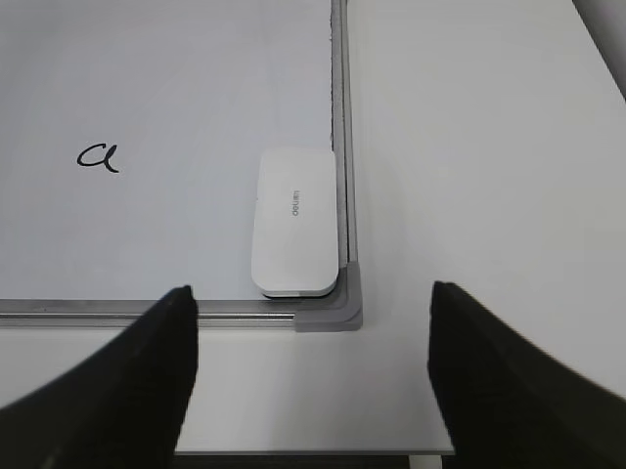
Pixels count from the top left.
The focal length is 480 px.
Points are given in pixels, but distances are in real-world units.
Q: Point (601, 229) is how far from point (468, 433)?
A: 303 mm.
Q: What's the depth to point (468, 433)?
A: 98 mm.
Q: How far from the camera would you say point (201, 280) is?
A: 333 mm.
